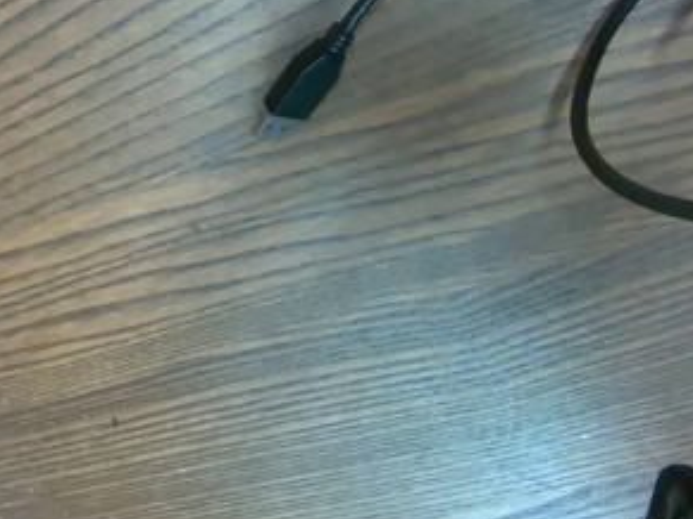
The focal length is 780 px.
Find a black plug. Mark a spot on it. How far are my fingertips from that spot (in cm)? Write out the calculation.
Where the fingertips would meet: pixel (272, 501), depth ≈ 9.5 cm
Black plug: pixel (310, 77), depth ≈ 25.8 cm
Forward = object depth − fingertip depth = 25.8 − 9.5 = 16.3 cm
Right of the fingertips ≈ 1.2 cm
Down from the fingertips ≈ -8.2 cm
Straight-line distance = √(forward² + right² + down²) = √(16.3² + 1.2² + (-8.2)²) = 18.3 cm
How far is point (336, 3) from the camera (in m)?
0.256
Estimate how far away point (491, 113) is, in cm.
25.9
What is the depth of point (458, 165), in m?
0.266
